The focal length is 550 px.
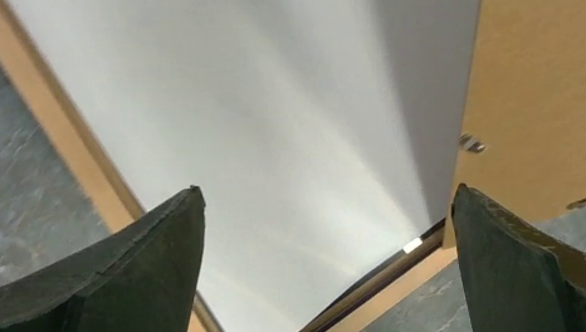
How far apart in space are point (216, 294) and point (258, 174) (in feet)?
0.27

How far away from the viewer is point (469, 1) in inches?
15.63

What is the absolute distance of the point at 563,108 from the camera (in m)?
0.28

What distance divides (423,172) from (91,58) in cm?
23.8

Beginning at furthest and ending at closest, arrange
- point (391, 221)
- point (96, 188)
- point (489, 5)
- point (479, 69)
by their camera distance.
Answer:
point (391, 221)
point (96, 188)
point (479, 69)
point (489, 5)

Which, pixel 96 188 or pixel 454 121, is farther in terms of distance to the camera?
pixel 454 121

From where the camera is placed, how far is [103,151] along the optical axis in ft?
1.11

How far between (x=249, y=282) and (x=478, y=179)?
0.532 feet

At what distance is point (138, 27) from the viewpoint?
0.34 metres

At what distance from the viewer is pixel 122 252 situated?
0.10 metres

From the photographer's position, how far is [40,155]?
13.14 inches

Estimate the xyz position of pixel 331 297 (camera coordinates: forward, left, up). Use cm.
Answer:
(38.5, -2.8, -9.1)

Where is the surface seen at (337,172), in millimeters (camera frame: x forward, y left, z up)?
(382, -32, -5)

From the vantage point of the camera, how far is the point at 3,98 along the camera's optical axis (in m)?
0.33

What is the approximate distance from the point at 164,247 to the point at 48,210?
0.25 meters

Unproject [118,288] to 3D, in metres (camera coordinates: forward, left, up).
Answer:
(0.092, 0.028, -0.020)

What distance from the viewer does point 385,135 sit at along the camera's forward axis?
38.9cm

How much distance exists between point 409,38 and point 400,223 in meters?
0.14

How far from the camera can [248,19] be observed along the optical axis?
357 mm

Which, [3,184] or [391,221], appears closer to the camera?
[3,184]

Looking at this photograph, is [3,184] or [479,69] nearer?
[479,69]

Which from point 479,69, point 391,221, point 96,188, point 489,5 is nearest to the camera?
point 489,5

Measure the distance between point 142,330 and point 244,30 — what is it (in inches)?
11.04
